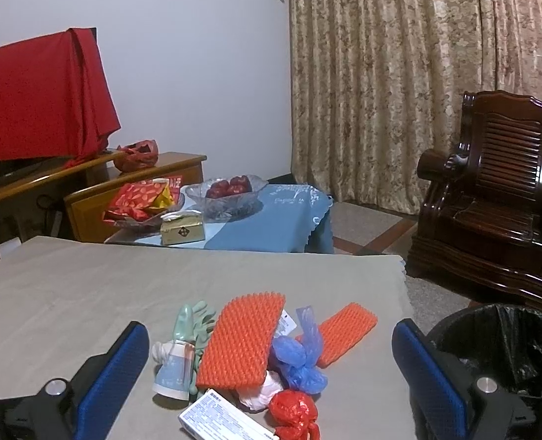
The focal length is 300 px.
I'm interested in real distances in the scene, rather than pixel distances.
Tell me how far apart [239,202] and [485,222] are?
1092mm

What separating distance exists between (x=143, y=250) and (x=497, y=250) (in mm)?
1350

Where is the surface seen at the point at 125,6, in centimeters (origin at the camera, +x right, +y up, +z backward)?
(-90.1, 135.7, -138.7)

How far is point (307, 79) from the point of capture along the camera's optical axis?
8.079 ft

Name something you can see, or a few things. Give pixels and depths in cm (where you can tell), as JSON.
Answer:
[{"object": "blue bag", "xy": [295, 358], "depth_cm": 33.2}, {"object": "white box", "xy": [228, 432], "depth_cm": 26.4}, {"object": "paper cup", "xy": [171, 368], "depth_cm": 32.0}, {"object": "smaller orange net", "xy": [344, 333]}, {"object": "table", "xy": [23, 294], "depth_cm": 56.5}, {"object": "large orange foam net", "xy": [240, 343]}]

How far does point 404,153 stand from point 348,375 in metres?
2.043

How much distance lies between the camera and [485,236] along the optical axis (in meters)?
1.070

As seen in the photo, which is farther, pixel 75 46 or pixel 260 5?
pixel 260 5

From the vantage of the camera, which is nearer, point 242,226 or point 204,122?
point 242,226

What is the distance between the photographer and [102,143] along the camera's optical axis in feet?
4.300

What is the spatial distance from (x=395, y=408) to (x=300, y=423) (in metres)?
0.130

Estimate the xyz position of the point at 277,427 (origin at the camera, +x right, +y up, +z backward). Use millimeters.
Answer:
(7, -230, -279)

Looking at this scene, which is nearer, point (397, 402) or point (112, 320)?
point (397, 402)

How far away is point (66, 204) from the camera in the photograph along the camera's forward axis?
3.905 feet

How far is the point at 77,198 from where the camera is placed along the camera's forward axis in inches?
47.74

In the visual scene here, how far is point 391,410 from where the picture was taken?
0.994 ft

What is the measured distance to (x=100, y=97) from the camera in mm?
1232

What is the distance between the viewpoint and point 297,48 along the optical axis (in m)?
2.417
